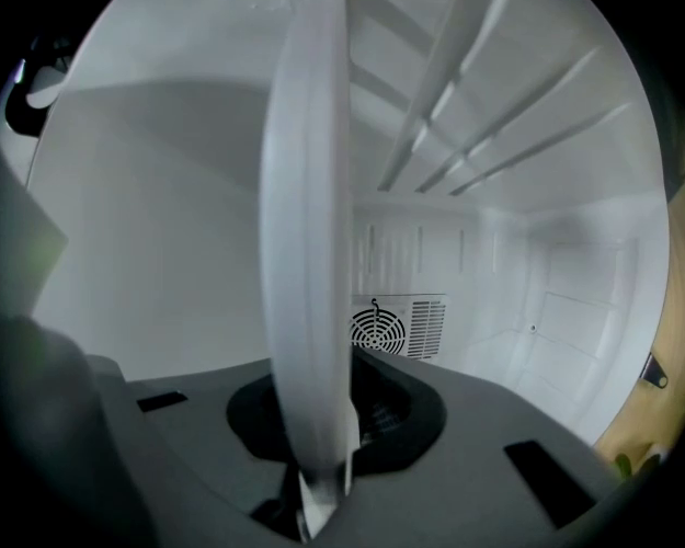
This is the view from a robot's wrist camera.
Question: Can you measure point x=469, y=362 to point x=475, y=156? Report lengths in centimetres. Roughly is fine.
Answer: About 29 centimetres, straight-line.

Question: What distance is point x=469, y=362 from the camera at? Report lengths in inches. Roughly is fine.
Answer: That's 8 inches.

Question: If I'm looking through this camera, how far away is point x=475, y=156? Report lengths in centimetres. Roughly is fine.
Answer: Roughly 8 centimetres from the viewpoint.

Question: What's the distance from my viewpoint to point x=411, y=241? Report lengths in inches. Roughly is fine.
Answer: Somewhere near 7 inches.

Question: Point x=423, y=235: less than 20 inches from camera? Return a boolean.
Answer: true

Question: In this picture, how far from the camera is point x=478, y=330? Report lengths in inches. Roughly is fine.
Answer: Close to 8 inches.

